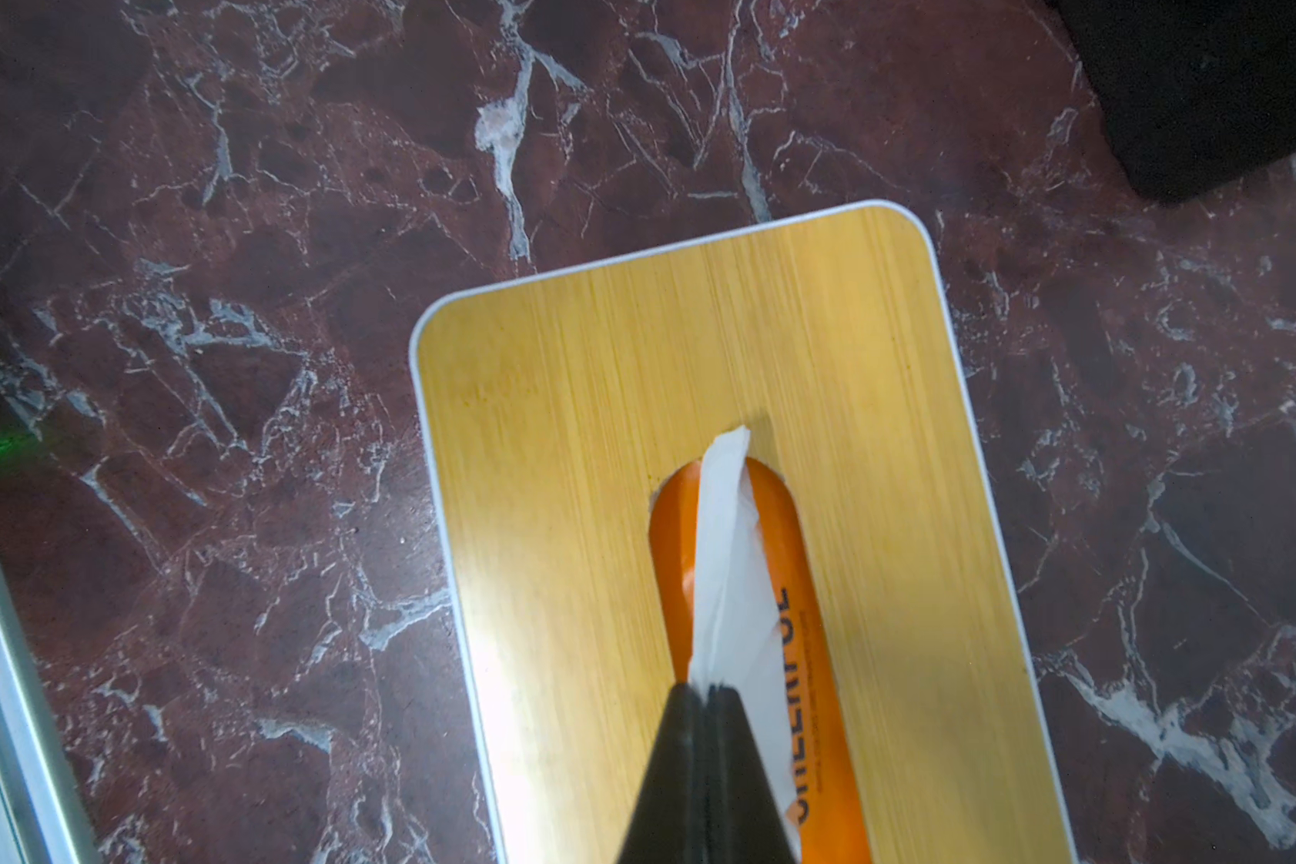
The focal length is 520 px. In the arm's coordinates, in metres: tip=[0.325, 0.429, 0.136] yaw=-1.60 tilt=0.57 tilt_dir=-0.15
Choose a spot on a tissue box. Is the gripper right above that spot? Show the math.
Tissue box: pixel (583, 379)
Going straight down, the gripper lands at: (705, 665)
Error right in the image ≈ -0.030 m
Error up in the image ≈ 0.061 m
Image right, in the arm's axes = (cos(yaw), sin(yaw)) = (cos(-1.60), sin(-1.60)) = (-0.029, -1.000)
Image up, in the arm's axes = (-sin(yaw), cos(yaw)) = (1.000, -0.029)
Move = error right × image right + error up × image up = -0.030 × (-0.029, -1.000) + 0.061 × (1.000, -0.029) = (0.062, 0.028) m
Target = tip + move = (0.325, 0.429) + (0.062, 0.028) = (0.387, 0.457) m
Distance to move = √(0.062² + 0.028²) = 0.068 m
Lined up (within 0.02 m)? 0.068 ≥ 0.02, so no
